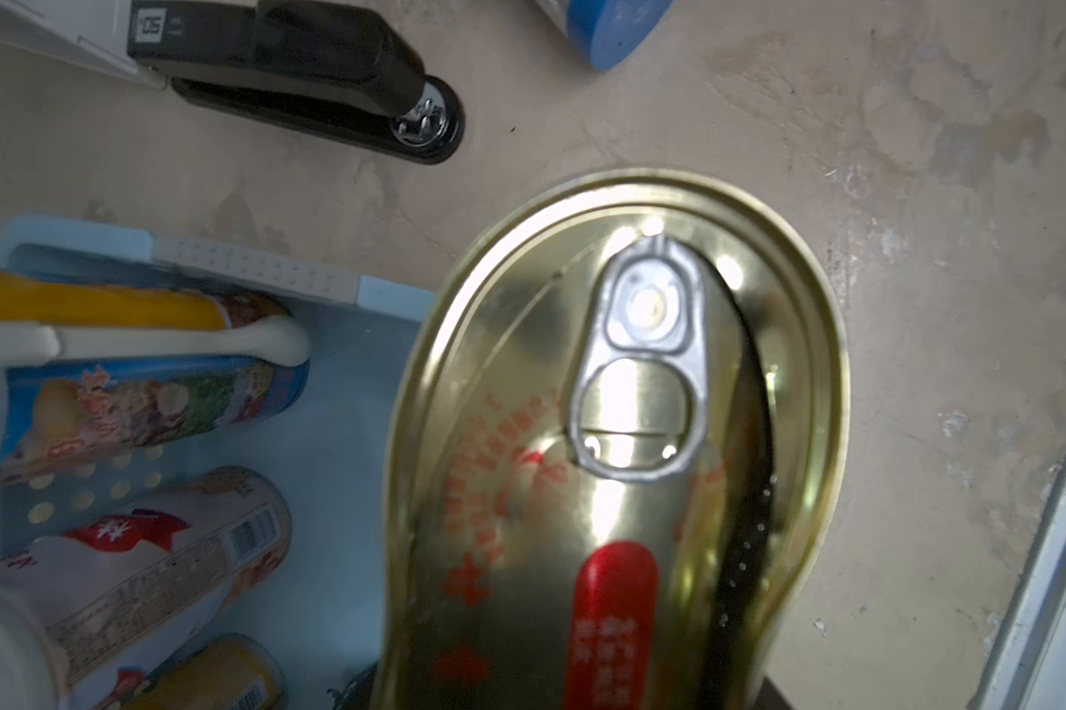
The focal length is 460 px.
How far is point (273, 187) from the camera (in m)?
0.233
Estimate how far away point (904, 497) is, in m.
0.228
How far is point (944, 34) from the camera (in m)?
0.202
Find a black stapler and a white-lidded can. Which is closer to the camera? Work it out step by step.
Black stapler: at (310, 67), depth ≈ 17.1 cm
White-lidded can: at (60, 623), depth ≈ 14.5 cm
Depths: 14.5 < 17.1
Closer to the camera: white-lidded can
